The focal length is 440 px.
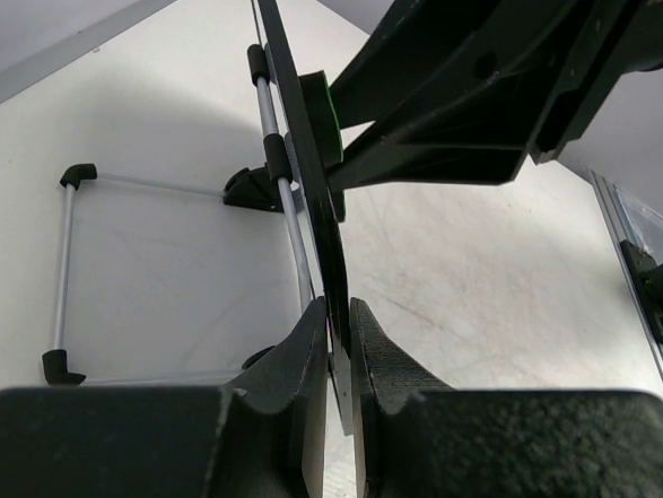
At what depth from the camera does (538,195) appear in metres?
0.667

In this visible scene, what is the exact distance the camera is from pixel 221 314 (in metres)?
0.298

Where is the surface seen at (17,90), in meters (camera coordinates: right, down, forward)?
(-0.229, -0.115, 0.330)

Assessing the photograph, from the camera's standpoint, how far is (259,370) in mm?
86

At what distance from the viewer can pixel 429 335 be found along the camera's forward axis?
377 mm

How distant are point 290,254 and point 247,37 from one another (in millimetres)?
319

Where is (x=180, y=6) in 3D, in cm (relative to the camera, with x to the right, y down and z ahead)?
(-17.0, -27.4, 50.7)

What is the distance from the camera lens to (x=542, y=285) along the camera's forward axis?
0.517 m

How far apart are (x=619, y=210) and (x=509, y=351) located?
0.556 m

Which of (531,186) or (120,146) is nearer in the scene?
(120,146)

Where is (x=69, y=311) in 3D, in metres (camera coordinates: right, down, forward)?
(-0.150, 0.036, 0.256)

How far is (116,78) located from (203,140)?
0.295 ft

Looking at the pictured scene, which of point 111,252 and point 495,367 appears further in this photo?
point 495,367

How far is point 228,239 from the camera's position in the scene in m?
0.339

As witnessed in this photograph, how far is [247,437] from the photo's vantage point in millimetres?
40

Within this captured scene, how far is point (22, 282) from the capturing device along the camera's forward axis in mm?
253

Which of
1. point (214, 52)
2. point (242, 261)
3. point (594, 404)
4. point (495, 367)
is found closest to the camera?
point (594, 404)

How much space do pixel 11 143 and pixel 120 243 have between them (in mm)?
100

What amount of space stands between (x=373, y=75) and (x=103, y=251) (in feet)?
0.674

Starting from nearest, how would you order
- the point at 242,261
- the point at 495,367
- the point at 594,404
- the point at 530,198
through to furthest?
the point at 594,404
the point at 242,261
the point at 495,367
the point at 530,198

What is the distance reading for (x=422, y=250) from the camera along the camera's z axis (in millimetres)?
445

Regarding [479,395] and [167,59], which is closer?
[479,395]

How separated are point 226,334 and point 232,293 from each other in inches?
1.29
